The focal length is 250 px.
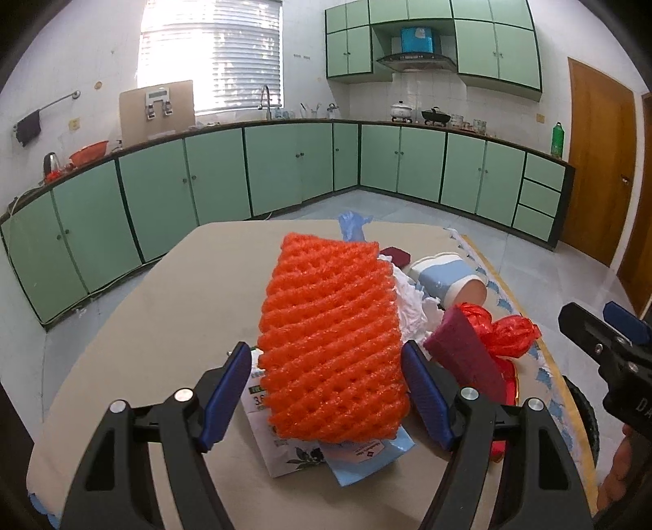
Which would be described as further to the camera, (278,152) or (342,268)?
(278,152)

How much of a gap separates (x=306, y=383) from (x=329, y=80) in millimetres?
3204

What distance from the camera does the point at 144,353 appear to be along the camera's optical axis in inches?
8.15

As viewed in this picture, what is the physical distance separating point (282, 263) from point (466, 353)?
12.5 centimetres

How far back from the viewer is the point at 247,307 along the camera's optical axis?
27.2 cm

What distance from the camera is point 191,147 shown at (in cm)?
120.9

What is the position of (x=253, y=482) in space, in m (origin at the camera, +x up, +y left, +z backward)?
(-0.137, 0.049, -0.120)

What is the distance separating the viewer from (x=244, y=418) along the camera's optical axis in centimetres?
16.2

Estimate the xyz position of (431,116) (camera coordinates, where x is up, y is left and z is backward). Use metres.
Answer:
(1.520, -0.988, -1.846)

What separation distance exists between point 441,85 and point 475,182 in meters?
1.209

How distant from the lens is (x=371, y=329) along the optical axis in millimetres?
115

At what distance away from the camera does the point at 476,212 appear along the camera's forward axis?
185.2 centimetres

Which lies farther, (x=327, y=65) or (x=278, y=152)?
(x=327, y=65)

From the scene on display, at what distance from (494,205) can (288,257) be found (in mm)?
2217

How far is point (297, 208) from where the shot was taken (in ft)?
6.873

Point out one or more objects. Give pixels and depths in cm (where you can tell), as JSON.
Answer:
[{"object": "orange foam net", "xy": [330, 342]}, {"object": "beige-clothed table", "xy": [162, 318], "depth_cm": 25.3}]

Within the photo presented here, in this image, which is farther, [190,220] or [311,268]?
[190,220]

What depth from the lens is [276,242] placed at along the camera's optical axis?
40.3cm
